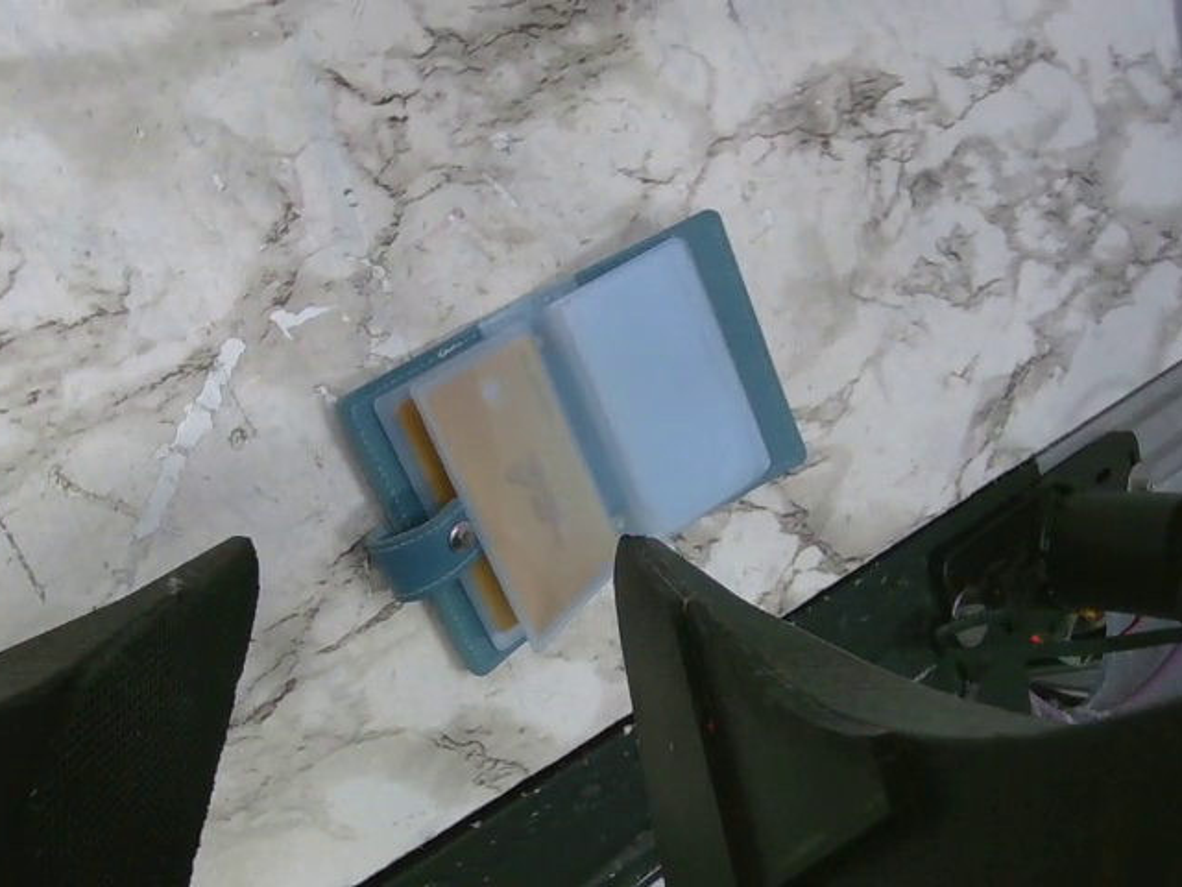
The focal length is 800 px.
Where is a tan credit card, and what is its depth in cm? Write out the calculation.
Location: (503, 435)
Edges: (470, 362), (574, 603)
Size in the image = sqrt((574 - 470)^2 + (603 - 362)^2) = 262 px
Physical size ≈ 8.7 cm
Depth = focal length * physical size / size in the image = 800 * 8.7 / 262 = 26.6 cm
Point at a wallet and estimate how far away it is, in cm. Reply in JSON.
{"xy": [590, 416], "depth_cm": 27.7}
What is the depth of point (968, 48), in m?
0.404
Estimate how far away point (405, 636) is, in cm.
26.1
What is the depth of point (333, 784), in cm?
25.0
